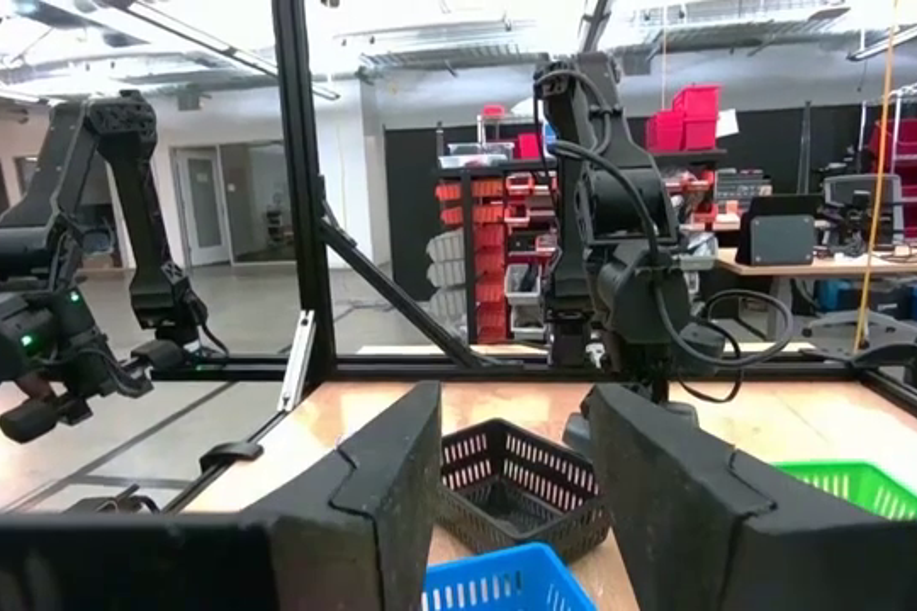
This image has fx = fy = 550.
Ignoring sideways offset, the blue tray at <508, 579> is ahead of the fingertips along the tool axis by 14 centimetres.
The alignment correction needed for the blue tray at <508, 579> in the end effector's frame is 2 centimetres right and 19 centimetres down.
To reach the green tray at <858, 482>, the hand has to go right.
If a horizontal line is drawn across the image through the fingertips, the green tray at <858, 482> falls below it.
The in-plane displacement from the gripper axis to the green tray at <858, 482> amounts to 27 centimetres right and 19 centimetres down.
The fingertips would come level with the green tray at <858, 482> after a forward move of 22 centimetres.
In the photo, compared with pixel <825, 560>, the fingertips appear higher.
